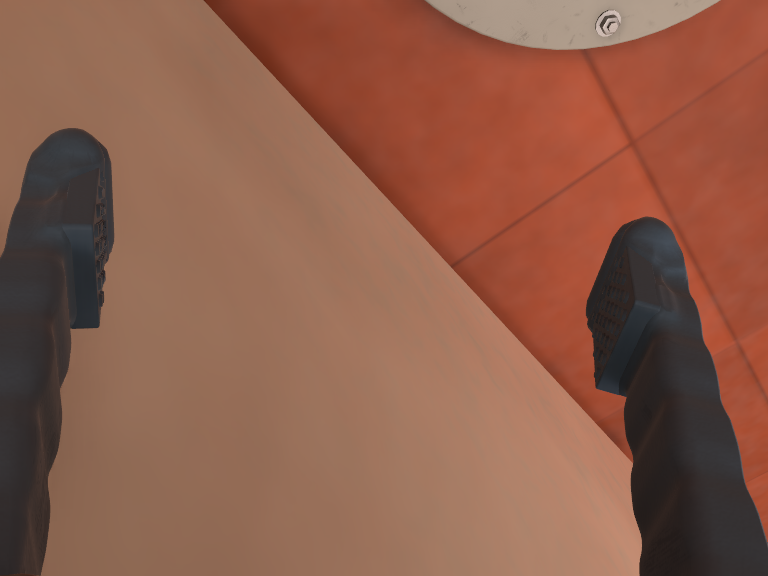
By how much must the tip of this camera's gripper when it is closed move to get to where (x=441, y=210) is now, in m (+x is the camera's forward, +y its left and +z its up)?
(0.661, -0.075, 0.080)

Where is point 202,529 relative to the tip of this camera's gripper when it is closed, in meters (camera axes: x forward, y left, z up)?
(0.016, 0.047, -0.083)

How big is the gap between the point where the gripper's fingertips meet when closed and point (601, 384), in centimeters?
6.9

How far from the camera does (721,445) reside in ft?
0.36

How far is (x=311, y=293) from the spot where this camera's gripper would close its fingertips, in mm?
194

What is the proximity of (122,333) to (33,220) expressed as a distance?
0.287 ft

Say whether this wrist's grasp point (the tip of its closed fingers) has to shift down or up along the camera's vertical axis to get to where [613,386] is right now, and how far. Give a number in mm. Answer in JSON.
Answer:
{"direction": "down", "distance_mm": 38}

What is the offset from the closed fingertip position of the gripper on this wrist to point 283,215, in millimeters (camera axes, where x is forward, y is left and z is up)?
(225, 55, 28)

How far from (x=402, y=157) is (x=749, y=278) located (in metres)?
0.61

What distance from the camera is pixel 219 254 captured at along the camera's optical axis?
30.1cm

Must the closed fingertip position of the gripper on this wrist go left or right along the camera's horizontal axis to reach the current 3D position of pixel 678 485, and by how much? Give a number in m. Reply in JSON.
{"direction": "right", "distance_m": 0.051}

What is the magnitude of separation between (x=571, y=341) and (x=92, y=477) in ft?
3.12

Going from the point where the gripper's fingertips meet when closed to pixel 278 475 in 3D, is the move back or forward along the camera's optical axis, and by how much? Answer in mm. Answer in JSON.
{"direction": "forward", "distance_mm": 63}

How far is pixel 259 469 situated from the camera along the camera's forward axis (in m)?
0.23

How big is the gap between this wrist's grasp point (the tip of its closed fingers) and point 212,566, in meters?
0.10

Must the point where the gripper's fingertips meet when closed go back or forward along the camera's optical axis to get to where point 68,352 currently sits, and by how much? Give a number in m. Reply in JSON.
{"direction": "back", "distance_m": 0.050}

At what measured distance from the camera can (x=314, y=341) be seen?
1.092ft

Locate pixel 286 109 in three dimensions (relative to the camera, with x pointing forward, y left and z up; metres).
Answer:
(0.558, 0.080, 0.146)

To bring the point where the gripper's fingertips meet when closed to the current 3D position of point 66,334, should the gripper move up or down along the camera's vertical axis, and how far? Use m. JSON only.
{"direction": "down", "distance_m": 0.024}

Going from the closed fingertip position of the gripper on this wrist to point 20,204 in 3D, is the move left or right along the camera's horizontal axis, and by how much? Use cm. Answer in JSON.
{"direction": "left", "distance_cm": 6.8}
